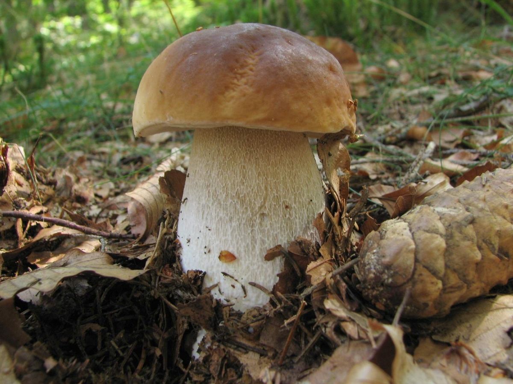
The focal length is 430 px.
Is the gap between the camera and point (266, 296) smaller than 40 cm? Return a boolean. true
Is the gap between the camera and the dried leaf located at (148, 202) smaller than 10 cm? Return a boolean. false
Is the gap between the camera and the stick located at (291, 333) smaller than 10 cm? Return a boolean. false
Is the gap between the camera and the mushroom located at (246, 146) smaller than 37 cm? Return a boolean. true
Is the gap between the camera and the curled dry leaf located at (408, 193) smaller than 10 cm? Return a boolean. false
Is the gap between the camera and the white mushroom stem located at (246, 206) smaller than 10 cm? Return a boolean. false
